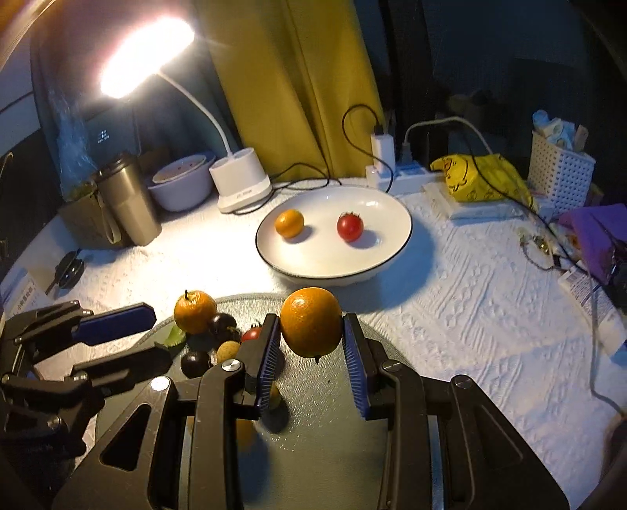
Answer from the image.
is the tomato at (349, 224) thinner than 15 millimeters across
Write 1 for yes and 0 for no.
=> 0
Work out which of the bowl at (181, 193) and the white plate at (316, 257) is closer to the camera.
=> the white plate
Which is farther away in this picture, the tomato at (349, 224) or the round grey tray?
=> the tomato
